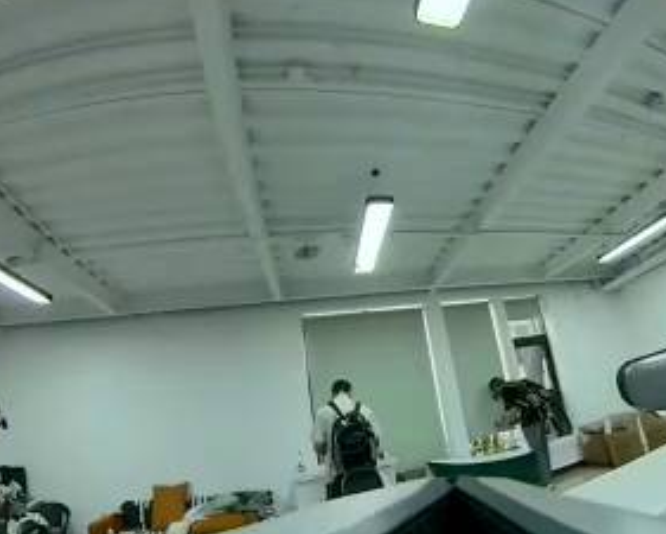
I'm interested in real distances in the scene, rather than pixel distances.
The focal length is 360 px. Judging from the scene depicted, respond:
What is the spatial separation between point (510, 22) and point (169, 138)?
2024 millimetres

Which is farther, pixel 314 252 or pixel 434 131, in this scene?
pixel 314 252

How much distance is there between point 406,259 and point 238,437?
2772mm

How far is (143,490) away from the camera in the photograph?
11.485 ft

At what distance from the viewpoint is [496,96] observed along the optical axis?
1.94 metres

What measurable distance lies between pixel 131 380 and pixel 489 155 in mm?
4357

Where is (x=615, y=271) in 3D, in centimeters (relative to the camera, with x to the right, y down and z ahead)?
(404.5, -1.3, 415.7)

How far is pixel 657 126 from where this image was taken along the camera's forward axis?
197.6cm

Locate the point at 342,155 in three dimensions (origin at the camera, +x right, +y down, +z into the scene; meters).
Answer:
(0.048, -0.763, 2.466)

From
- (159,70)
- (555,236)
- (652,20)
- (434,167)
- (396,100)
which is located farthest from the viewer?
(555,236)

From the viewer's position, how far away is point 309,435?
3.86 m

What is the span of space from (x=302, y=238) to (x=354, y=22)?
1992 millimetres

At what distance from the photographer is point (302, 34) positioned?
64.58 inches

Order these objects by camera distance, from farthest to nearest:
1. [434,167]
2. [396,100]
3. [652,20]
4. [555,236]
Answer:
1. [555,236]
2. [434,167]
3. [396,100]
4. [652,20]

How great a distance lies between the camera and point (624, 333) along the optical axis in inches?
162.05

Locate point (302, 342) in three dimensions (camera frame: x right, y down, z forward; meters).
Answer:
(-0.384, 0.898, 4.321)

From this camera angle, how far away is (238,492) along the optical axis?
3.48 meters

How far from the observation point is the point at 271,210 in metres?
3.01

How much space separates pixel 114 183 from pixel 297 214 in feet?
4.60

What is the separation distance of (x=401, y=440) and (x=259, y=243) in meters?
2.76

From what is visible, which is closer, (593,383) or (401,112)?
(401,112)

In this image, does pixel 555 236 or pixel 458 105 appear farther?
pixel 555 236

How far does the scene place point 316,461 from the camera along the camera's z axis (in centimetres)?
370.7
